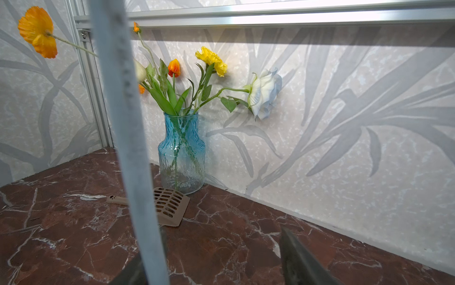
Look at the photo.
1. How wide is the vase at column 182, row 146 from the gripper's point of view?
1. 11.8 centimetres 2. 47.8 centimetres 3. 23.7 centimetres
1
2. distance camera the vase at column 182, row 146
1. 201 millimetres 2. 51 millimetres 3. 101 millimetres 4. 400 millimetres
4
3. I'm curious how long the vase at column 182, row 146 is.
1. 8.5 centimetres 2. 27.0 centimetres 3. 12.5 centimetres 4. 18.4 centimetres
4
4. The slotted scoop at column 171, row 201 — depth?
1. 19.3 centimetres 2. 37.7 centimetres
2
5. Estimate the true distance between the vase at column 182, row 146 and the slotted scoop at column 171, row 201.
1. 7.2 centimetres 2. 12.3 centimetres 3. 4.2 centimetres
2
